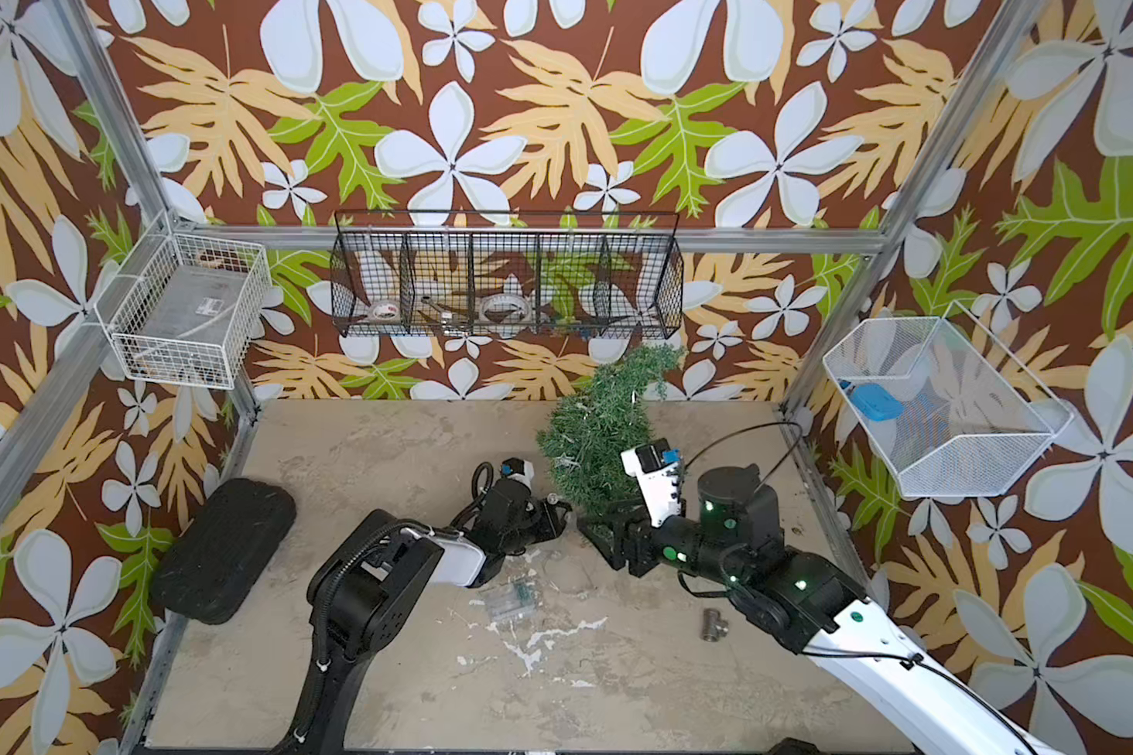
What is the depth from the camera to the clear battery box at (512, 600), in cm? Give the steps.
True size ≈ 9.4 cm
Opposite edges: (484, 608), (539, 593)
Apparent size = sqrt((539 - 484)^2 + (608 - 593)^2) = 57 px
Focal length ≈ 570 px
Distance from the camera = focal length * true size / apparent size = 570 * 9.4 / 57 = 94.0 cm
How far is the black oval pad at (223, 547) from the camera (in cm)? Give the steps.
True size ≈ 24.9 cm
Opposite edges: (182, 614), (264, 480)
Apparent size = sqrt((264 - 182)^2 + (614 - 480)^2) = 157 px
Distance from the camera = focal length * true size / apparent size = 570 * 24.9 / 157 = 90.4 cm
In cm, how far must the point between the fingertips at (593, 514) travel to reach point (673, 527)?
12.2
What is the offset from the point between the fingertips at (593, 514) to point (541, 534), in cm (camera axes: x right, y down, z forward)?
-4.8, 5.0, 20.1
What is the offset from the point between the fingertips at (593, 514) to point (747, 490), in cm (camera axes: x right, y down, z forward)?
11.2, -4.0, -18.8
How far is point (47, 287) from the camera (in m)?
0.697
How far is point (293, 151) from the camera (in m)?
0.860
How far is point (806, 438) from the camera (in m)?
1.237
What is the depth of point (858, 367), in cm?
105.6
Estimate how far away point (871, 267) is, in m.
0.984
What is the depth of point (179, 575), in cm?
90.9
